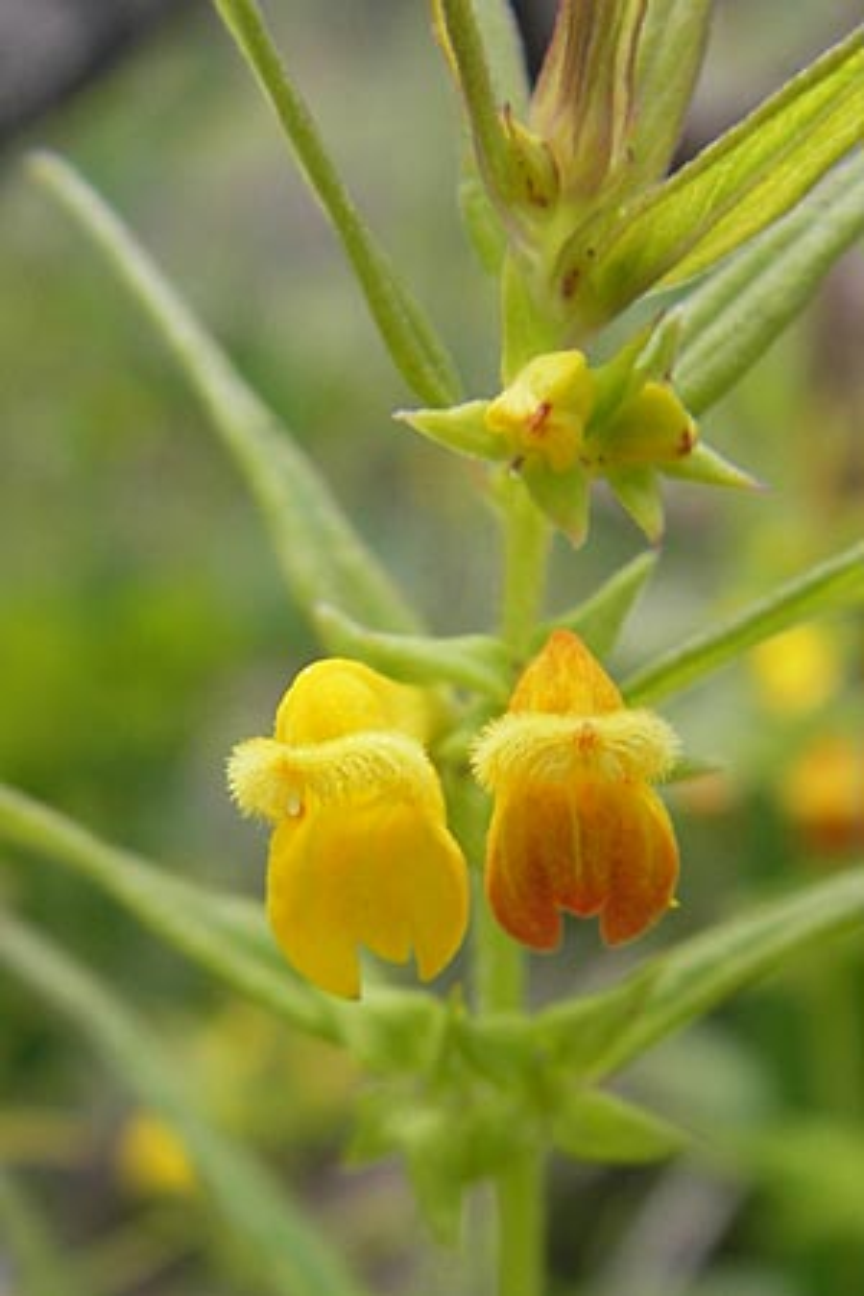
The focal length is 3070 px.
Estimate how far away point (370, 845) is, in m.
0.108
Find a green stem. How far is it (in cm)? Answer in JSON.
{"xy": [522, 565], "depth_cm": 12.1}
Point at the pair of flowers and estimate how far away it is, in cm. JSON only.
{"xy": [407, 839], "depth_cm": 10.8}
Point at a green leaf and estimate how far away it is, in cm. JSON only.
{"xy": [246, 427], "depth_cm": 13.5}
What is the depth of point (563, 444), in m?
0.109
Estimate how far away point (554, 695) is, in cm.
11.0
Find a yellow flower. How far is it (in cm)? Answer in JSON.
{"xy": [352, 828], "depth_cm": 10.9}
